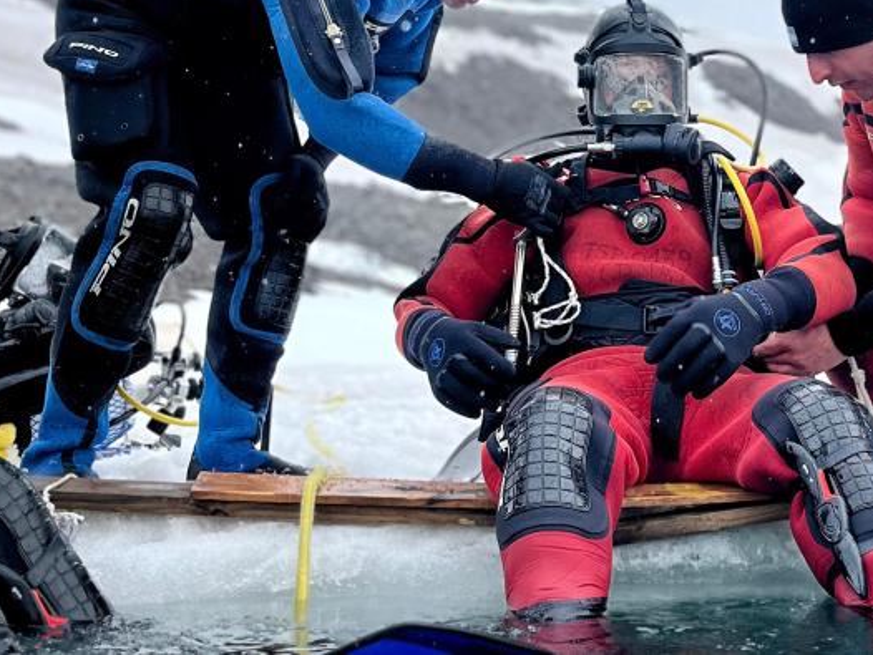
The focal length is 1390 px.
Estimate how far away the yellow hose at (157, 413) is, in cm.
456.1
